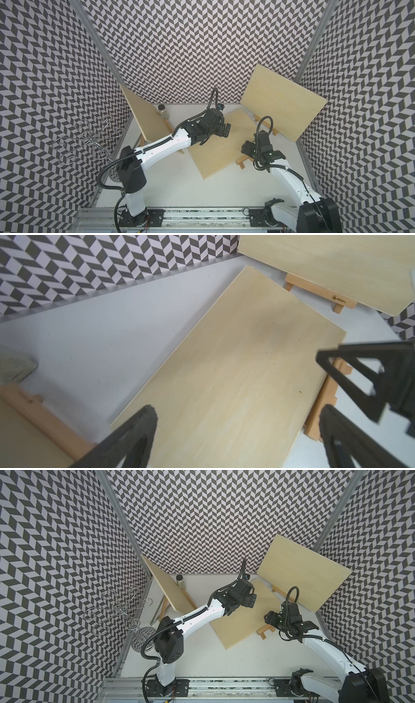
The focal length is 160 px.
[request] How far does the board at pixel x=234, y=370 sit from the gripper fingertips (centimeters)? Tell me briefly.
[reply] The board at pixel x=234, y=370 is located 28.8 centimeters from the end effector's fingertips.
